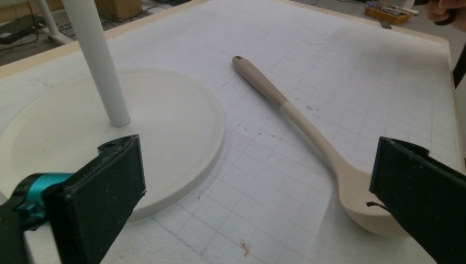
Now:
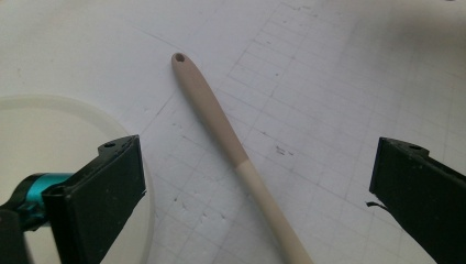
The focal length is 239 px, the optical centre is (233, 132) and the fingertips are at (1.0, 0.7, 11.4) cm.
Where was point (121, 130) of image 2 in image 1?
[204, 86]
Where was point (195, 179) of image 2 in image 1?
[251, 116]
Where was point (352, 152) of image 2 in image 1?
[361, 112]
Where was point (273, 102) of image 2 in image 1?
[301, 85]
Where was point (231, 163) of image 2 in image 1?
[276, 105]
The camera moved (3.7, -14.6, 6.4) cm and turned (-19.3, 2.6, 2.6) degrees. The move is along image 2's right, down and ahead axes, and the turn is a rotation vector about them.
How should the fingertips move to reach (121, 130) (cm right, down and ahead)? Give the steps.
In image 1: (204, 86)
Lens distortion: small
Without the rotation = (204, 86) rotated by (19.3, -2.6, -2.6) degrees = (184, -6)
Parallax in y = -6 − 130 = -136 px
Pixels from centre = -6 − 132 = -138 px
Depth = (focal length × move down − pixels from centre × move ahead) ÷ parallax = (239 × (-14.6) − (-138) × 6.4) ÷ (-136) = (-3489.4 − (-883.2)) ÷ (-136) = -2606.2 ÷ (-136) = 19.2 cm
Right of the camera = (x − centre x) × depth ÷ focal length = (121 − 233) × 19.2 ÷ 239 = -9.0 cm
Down from the camera = (y − centre y) × depth ÷ focal length = (130 − 132) × 19.2 ÷ 239 = -0.2 cm
From the fingertips = (right, down, depth) − fingertips = (-9.0, -0.2, 19.2) − (1.0, 0.7, 11.4) = (-10.0, -0.9, 7.8) cm
Between the fingers? no
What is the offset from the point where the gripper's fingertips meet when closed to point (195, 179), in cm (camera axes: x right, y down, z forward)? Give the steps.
In image 1: (251, 116)
Lens distortion: small
Without the rotation = (251, 116) rotated by (19.3, -2.6, -2.6) degrees = (238, 29)
Parallax in y = 29 − 179 = -150 px
Pixels from centre = 29 − 132 = -103 px
Depth = (focal length × move down − pixels from centre × move ahead) ÷ parallax = (239 × (-14.6) − (-103) × 6.4) ÷ (-150) = (-3489.4 − (-659.2)) ÷ (-150) = -2830.2 ÷ (-150) = 18.9 cm
Right of the camera = (x − centre x) × depth ÷ focal length = (195 − 233) × 18.9 ÷ 239 = -3.0 cm
Down from the camera = (y − centre y) × depth ÷ focal length = (179 − 132) × 18.9 ÷ 239 = 3.7 cm
From the fingertips = (right, down, depth) − fingertips = (-3.0, 3.7, 18.9) − (1.0, 0.7, 11.4) = (-4.0, 3.0, 7.5) cm
Between the fingers? no
